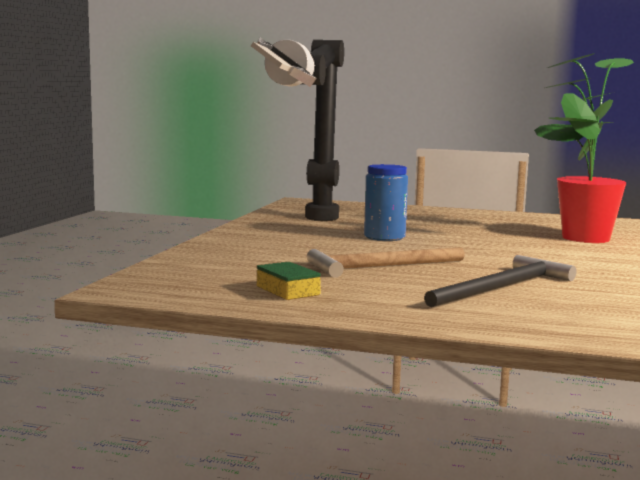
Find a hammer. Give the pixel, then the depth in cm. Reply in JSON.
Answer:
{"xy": [381, 259], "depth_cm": 147.7}

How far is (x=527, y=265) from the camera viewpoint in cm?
141.1

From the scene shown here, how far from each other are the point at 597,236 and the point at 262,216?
0.756 metres

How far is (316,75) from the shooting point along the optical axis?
1.681 meters

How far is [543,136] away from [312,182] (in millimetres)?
526

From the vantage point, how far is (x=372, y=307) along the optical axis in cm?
122.9

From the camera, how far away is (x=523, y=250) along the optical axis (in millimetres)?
1657

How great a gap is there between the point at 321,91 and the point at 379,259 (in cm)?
57.7

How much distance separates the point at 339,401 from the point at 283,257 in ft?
4.856

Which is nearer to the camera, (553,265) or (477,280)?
(477,280)

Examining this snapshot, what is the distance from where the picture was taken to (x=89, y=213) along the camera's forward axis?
657.1 centimetres

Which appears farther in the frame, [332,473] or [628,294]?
[332,473]

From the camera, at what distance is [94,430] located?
2.643m

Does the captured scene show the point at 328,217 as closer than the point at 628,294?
No

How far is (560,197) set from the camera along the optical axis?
5.808ft

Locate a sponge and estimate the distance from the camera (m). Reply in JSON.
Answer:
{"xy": [288, 280], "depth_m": 1.251}

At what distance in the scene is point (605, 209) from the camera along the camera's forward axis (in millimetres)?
1721

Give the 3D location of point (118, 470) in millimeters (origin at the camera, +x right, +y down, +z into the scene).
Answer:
(-576, 659, 2384)

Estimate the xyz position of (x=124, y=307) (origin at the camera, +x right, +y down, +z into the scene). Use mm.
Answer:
(-283, 98, 1206)
